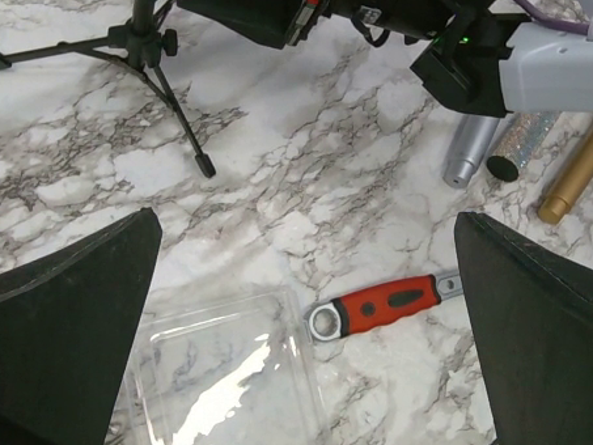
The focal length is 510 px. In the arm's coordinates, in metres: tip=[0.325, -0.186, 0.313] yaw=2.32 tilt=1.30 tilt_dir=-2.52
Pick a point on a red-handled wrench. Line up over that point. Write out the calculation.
Red-handled wrench: pixel (373, 306)
Where the gripper would land: (177, 321)
Gap right in the picture ≈ 0.164 m
Gap up in the picture ≈ 0.017 m
Picture right, in the arm's axes = (cos(yaw), sin(yaw)) = (cos(2.32), sin(2.32)) = (-0.681, 0.732)
Picture up, in the arm's axes = (-sin(yaw), cos(yaw)) = (-0.732, -0.681)
Move = gap right × picture right + gap up × picture up = 0.164 × (-0.681, 0.732) + 0.017 × (-0.732, -0.681) = (-0.124, 0.108) m
New position = tip + move = (0.325, -0.186) + (-0.124, 0.108) = (0.201, -0.078) m
Distance to move = √((-0.124)² + 0.108²) = 0.164 m
Lined up already (within 0.02 m)? 0.164 ≥ 0.02, so no
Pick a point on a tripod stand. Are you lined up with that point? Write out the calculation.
Tripod stand: pixel (138, 37)
Where the gripper would land: (177, 321)
Gap right in the picture ≈ -0.061 m
Gap up in the picture ≈ 0.196 m
Picture right, in the arm's axes = (cos(yaw), sin(yaw)) = (cos(2.32), sin(2.32)) = (-0.681, 0.732)
Picture up, in the arm's axes = (-sin(yaw), cos(yaw)) = (-0.732, -0.681)
Move = gap right × picture right + gap up × picture up = -0.061 × (-0.681, 0.732) + 0.196 × (-0.732, -0.681) = (-0.102, -0.178) m
New position = tip + move = (0.325, -0.186) + (-0.102, -0.178) = (0.223, -0.364) m
Distance to move = √((-0.102)² + (-0.178)²) = 0.205 m
Lined up (within 0.02 m)? 0.205 ≥ 0.02, so no
